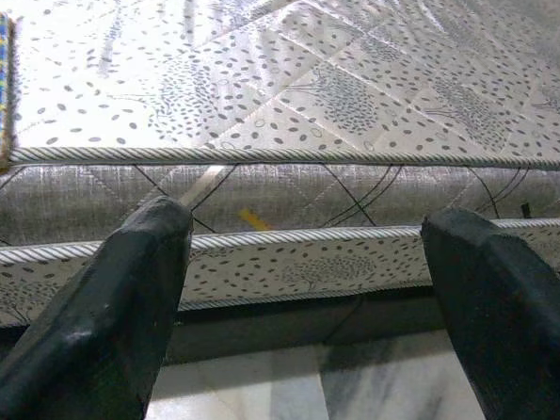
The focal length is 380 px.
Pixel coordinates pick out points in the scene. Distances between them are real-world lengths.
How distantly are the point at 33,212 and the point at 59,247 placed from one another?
0.034m

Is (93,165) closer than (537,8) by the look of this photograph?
Yes

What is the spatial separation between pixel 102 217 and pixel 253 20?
284mm

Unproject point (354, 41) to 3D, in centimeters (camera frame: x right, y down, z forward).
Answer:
(8.7, -19.7, 44.6)

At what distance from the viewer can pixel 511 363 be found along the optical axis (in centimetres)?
6.6

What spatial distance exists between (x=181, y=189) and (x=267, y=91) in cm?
13.3

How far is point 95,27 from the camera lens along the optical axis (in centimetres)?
35.9

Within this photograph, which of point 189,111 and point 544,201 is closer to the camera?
point 189,111

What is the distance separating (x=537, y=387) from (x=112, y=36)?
40.3 cm

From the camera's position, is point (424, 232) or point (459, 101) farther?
point (459, 101)

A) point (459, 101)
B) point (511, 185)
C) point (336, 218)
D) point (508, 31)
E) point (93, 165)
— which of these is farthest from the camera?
point (508, 31)

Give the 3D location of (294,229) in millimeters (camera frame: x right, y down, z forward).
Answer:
(12, 17, 332)

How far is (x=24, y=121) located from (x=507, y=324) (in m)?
0.313

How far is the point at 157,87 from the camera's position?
1.062 ft

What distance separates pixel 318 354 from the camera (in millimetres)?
646

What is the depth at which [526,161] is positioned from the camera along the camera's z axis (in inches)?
14.58

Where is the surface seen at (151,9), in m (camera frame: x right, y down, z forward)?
(-0.136, -0.210, 0.397)

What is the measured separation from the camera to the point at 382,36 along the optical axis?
0.469 metres

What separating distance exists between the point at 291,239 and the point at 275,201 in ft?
0.138

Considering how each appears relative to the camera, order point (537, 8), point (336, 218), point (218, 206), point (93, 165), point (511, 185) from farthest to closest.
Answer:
point (537, 8) → point (511, 185) → point (336, 218) → point (218, 206) → point (93, 165)

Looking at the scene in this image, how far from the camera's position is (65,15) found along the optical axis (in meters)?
0.361

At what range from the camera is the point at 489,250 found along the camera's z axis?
72mm

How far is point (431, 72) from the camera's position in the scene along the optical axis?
0.440m
